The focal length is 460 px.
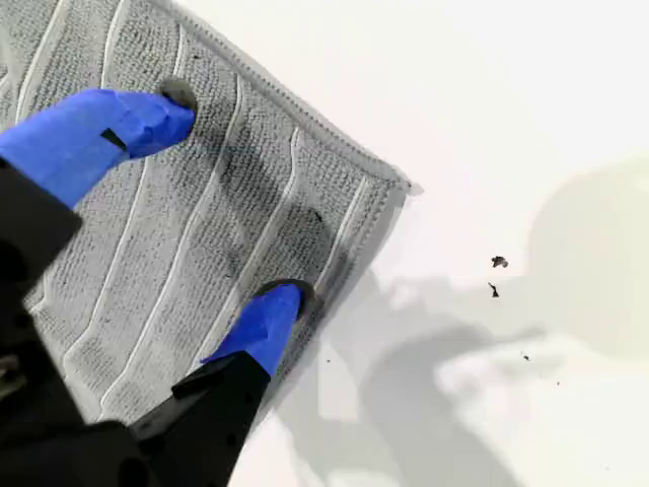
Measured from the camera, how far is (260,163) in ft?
0.445

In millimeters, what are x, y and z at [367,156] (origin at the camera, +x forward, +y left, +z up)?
(126, -11, 24)

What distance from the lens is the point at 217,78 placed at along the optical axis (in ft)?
0.439

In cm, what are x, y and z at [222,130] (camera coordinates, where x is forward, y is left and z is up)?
(13.8, 3.2, 3.4)

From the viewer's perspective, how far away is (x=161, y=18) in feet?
0.445

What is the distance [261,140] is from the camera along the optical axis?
5.27 inches

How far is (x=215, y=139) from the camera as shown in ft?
0.457

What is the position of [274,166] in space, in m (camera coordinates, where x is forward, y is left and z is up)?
(0.134, 0.016, 0.022)

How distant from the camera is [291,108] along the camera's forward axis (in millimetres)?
130

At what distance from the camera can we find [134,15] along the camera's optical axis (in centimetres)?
13.7

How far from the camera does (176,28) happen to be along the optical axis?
13.5 cm

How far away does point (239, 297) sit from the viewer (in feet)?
0.501
